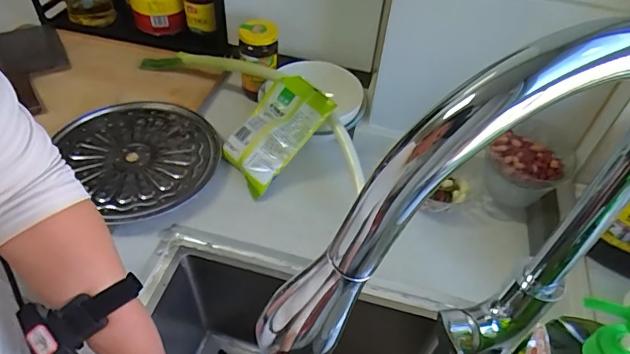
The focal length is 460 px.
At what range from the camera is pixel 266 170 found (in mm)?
664

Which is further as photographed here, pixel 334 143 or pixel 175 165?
pixel 334 143

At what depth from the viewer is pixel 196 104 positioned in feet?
2.62

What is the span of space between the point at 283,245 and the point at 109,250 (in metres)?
0.25

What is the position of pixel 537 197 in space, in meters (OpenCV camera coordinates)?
(0.302, 0.027, 0.622)

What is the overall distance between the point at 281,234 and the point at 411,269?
0.18 metres

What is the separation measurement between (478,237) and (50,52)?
806 millimetres

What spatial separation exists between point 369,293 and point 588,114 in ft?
1.20

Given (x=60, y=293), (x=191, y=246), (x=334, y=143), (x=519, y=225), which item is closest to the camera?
(x=60, y=293)

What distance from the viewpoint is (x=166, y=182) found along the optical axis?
2.109 feet

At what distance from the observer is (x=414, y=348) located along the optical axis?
630 mm

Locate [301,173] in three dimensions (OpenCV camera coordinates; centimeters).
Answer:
(-2.2, -0.6, 71.8)

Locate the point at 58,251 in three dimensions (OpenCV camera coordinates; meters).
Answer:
(-0.214, 0.062, 0.382)

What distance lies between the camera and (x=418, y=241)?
0.63 meters

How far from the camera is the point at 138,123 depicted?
28.52 inches

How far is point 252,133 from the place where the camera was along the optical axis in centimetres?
67.7

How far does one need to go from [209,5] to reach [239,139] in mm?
270

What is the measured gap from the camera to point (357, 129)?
0.72 m

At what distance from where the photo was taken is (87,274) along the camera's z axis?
0.39 m

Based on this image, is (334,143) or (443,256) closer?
(443,256)

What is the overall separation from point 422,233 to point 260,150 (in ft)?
0.85

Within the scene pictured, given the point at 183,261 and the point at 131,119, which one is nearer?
the point at 183,261

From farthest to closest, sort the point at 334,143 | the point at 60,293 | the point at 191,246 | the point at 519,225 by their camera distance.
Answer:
the point at 334,143, the point at 519,225, the point at 191,246, the point at 60,293
